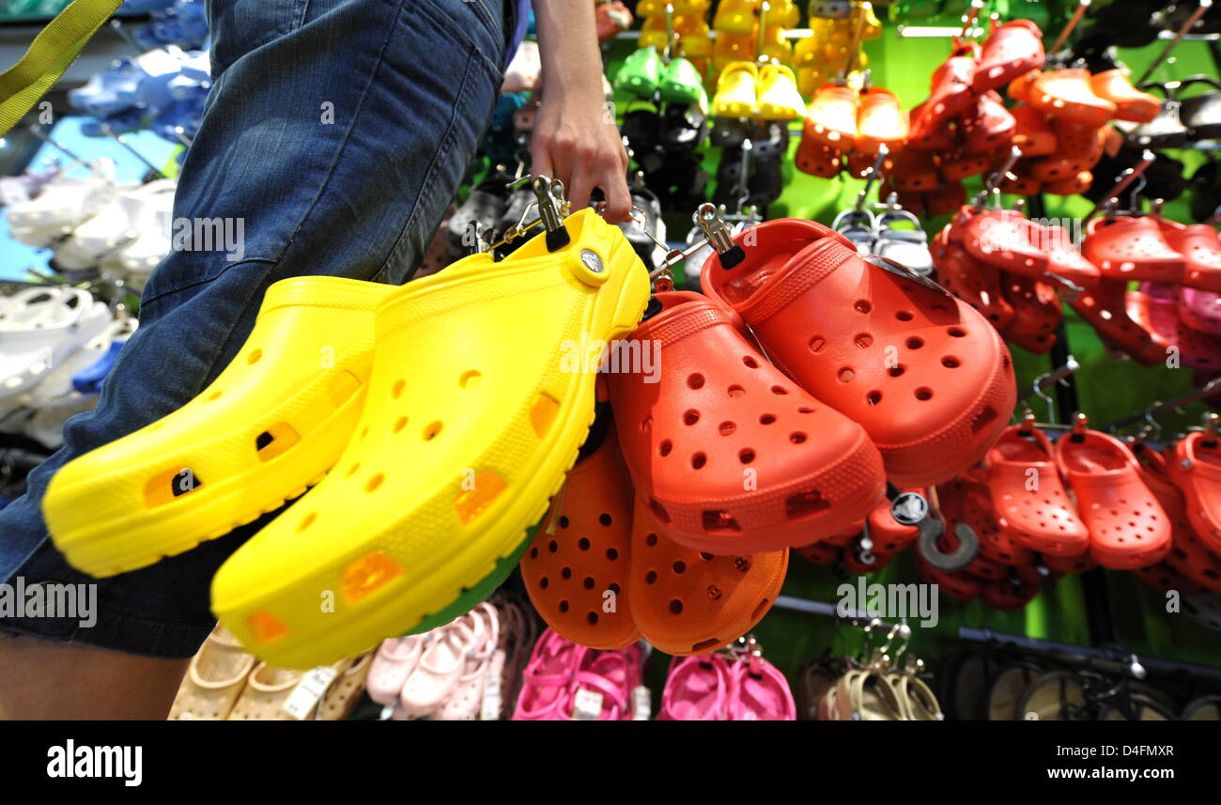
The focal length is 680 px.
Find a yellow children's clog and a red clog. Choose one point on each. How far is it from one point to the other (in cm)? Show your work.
Yellow children's clog: at (440, 448), depth ≈ 23.0 cm
Red clog: at (874, 347), depth ≈ 28.7 cm
Gap across the image ≈ 17.4 cm
Depth gap = 28.7 - 23.0 = 5.7 cm
Total distance = √(gap across the image² + depth gap²) = √(17.4² + 5.7²) = 18.3 cm
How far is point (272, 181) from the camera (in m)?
0.30
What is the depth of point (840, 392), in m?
0.28
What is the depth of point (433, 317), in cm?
26.6
